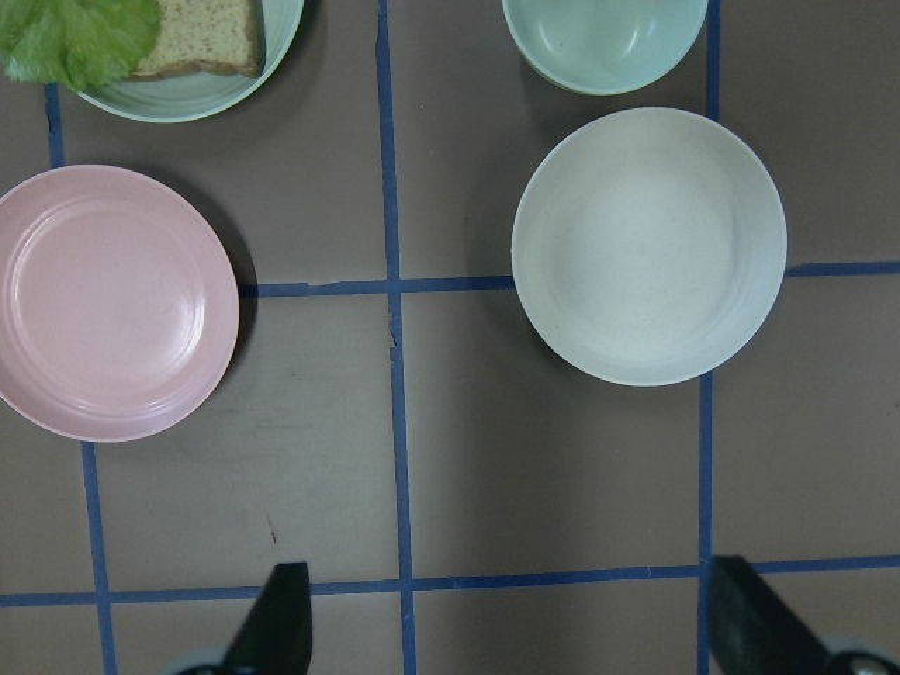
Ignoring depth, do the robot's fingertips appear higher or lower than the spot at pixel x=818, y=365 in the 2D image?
lower

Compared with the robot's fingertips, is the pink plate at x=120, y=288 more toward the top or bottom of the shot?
top

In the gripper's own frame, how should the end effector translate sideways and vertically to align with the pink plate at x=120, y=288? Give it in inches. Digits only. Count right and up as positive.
-10.4, 2.4

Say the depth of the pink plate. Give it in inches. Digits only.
19.2

